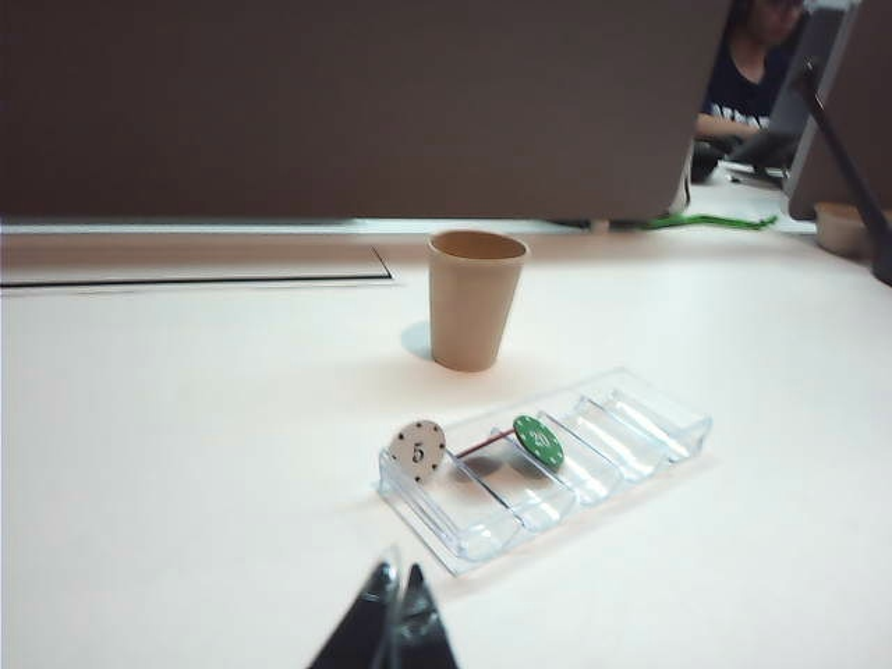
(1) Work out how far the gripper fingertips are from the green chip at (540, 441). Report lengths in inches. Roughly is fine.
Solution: About 11 in from the green chip at (540, 441).
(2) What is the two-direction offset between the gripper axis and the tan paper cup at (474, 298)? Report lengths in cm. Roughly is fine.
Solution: Aligning the claw with the tan paper cup at (474, 298) in the tool frame takes 2 cm right and 11 cm down.
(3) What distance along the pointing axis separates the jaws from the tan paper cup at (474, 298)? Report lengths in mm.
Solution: Still 335 mm.
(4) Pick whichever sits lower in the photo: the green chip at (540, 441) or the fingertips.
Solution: The fingertips are lower in the photo.
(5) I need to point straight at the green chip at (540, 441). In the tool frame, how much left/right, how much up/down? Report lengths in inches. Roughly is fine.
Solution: The alignment correction needed for the green chip at (540, 441) in the gripper frame is 2 in right and 6 in down.
